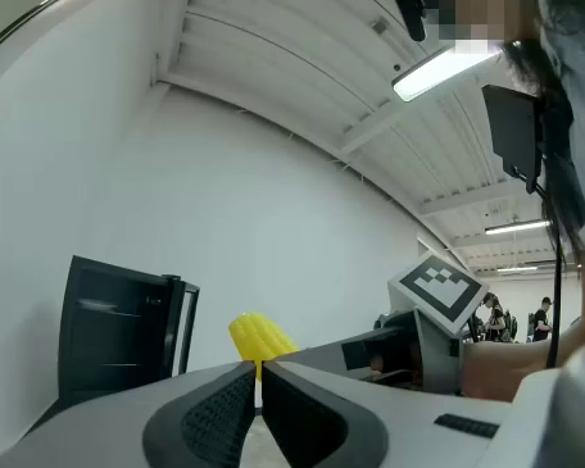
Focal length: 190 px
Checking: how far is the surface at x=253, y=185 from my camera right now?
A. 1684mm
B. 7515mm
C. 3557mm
A
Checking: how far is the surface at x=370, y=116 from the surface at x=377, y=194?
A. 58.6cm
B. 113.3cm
B
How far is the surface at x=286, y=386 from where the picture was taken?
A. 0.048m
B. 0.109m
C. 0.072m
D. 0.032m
C
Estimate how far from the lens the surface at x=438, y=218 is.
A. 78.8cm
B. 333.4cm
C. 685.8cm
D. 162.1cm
B
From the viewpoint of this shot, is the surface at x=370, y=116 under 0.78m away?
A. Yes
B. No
B
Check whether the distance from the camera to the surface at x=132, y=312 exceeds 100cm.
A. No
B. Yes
A
